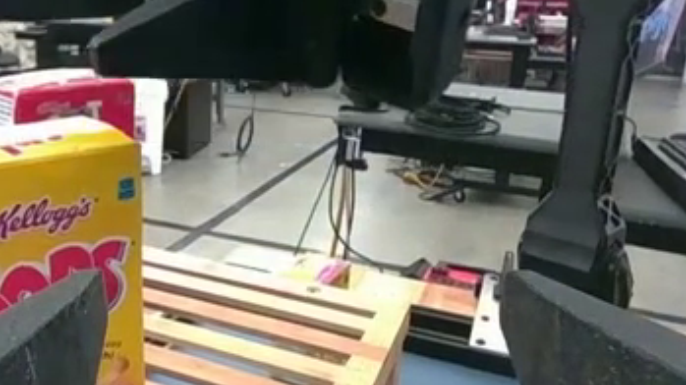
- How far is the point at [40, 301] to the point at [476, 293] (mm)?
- 711 millimetres
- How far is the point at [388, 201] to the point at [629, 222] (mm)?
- 2762 millimetres
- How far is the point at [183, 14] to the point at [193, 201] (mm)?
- 3455 millimetres
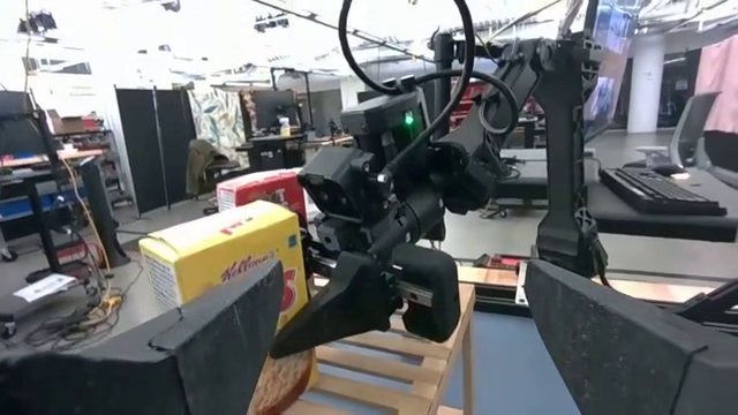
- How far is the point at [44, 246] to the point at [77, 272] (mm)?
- 311 millimetres
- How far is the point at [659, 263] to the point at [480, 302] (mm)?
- 2671 millimetres
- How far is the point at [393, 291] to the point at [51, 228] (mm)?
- 3629 millimetres
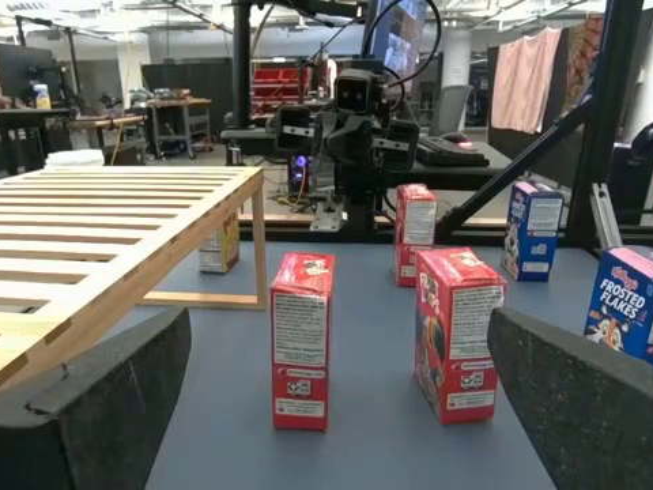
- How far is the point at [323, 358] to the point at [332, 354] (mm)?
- 131 millimetres
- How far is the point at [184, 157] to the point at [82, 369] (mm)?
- 5635 millimetres
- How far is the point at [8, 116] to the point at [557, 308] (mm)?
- 4232 millimetres
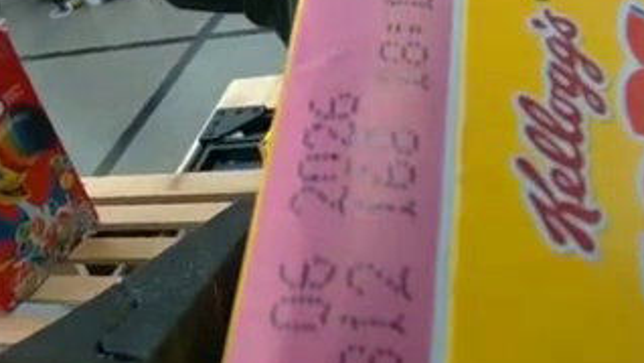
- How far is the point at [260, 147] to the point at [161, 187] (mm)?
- 300 millimetres
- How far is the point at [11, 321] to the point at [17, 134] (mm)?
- 90 millimetres
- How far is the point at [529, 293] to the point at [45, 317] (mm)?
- 309 millimetres
